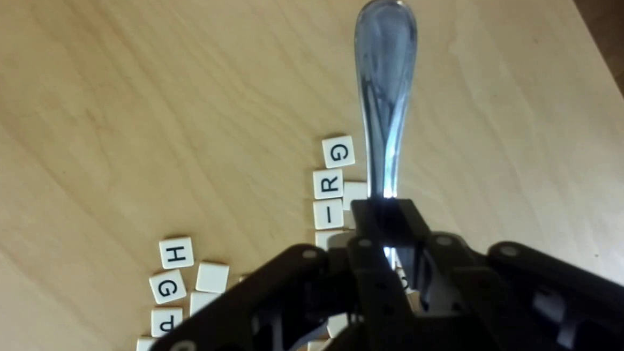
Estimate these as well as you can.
How much further away from here is the surface at 317,1 than the silver knife at 385,91? No need to be exact. Answer: 9 cm more distance.
Is the distance from the camera to the surface at 612,182 greater than the distance to the surface at 369,76? (Y/N) Answer: Y
Quick one: depth of the surface at 239,291? No need to be exact. Answer: Roughly 10 cm.
What's the length of the vector from the silver knife at 385,91 to the surface at 612,182? No need to be exact. Answer: approx 22 cm
does the surface at 39,343 exceed 60 cm in distance from the camera
(Y/N) Answer: N
depth of the surface at 541,192
No need to be exact. Answer: It's 27 cm away.
How far is the surface at 603,109 from me, looking through this camera? No need to be exact. Answer: It's about 27 cm away.
